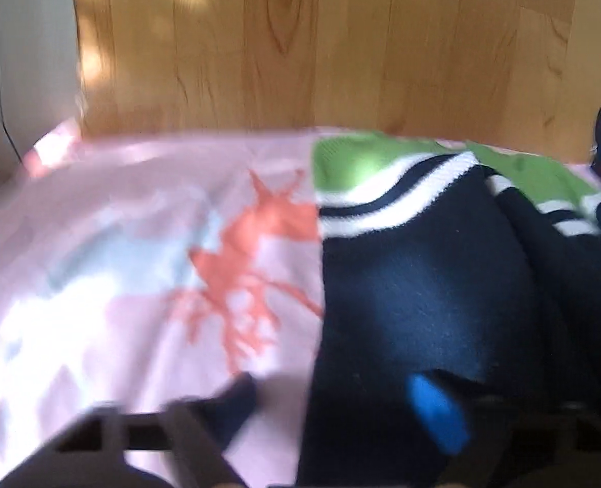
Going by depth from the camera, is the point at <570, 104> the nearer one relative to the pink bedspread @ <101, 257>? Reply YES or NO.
NO

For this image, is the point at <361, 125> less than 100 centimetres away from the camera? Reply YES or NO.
YES

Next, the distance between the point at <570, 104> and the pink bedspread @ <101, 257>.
575 millimetres or so.

